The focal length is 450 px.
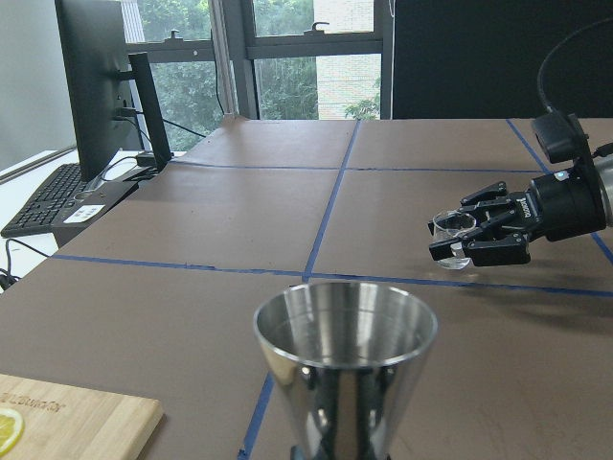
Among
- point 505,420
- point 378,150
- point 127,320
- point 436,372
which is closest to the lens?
point 505,420

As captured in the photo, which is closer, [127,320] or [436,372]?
[436,372]

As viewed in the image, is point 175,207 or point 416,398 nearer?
point 416,398

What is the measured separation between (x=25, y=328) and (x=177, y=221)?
29.0 centimetres

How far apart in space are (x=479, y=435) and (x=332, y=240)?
0.360 m

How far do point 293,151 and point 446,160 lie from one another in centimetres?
34.9

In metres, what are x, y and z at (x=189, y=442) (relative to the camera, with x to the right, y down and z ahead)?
(-0.101, 0.180, 0.381)

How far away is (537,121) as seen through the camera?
17.97 inches

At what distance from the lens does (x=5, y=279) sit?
0.672 meters

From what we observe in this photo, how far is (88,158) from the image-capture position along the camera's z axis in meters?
0.850

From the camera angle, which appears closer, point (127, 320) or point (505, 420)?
point (505, 420)

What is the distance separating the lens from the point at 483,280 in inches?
22.18

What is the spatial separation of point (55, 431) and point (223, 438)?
0.143m

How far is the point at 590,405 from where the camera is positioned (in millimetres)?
391

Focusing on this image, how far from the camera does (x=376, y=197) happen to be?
80.3 cm

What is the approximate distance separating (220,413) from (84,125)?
0.650 meters

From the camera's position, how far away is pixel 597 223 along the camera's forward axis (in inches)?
18.16

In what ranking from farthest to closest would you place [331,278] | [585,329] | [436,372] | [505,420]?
1. [331,278]
2. [585,329]
3. [436,372]
4. [505,420]

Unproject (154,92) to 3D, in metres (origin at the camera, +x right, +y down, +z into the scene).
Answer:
(-0.358, -0.329, 1.046)

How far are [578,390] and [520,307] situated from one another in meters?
0.123

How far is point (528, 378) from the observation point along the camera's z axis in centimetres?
42.3

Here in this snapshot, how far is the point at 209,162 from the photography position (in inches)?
40.16

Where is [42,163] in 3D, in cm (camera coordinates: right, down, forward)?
(-83.0, -21.7, 139.4)
